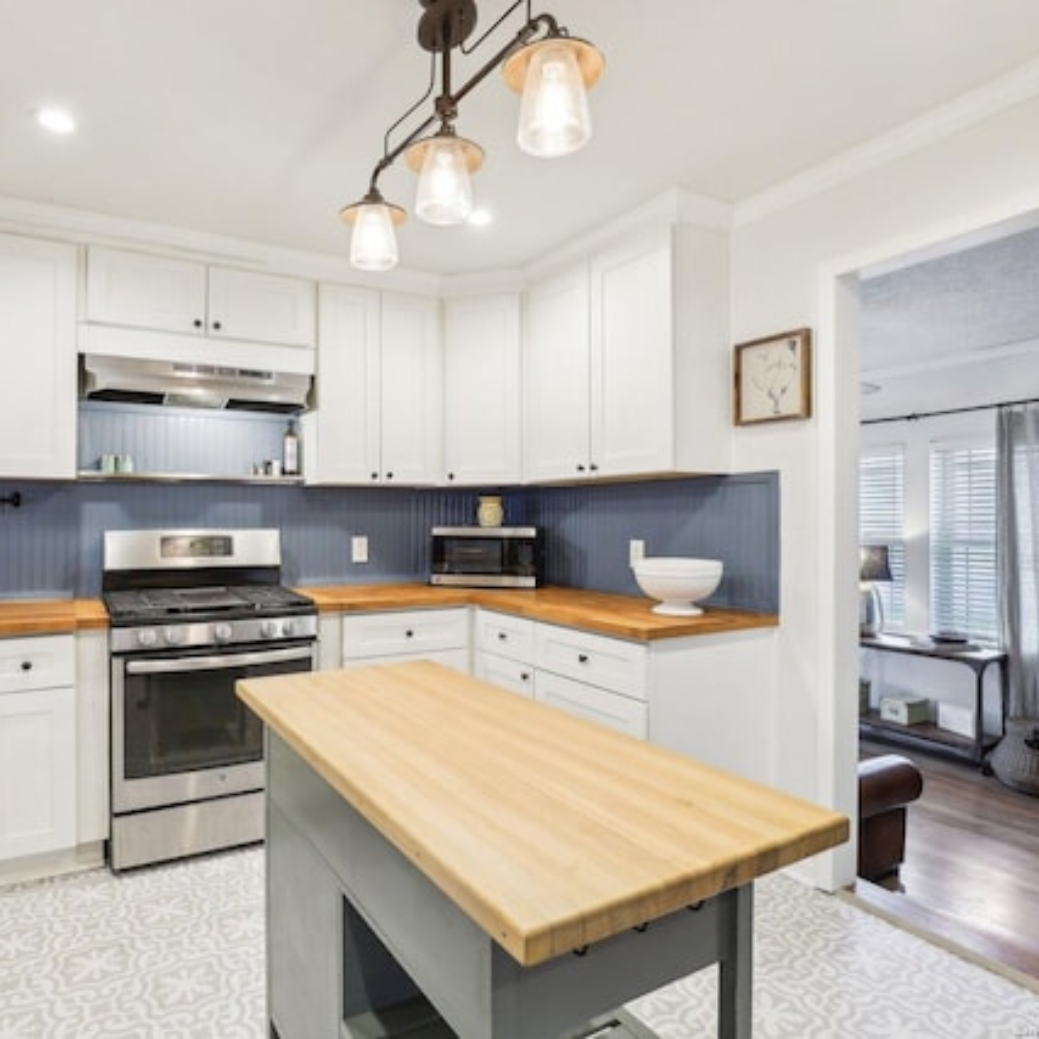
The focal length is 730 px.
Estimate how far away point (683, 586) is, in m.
2.752
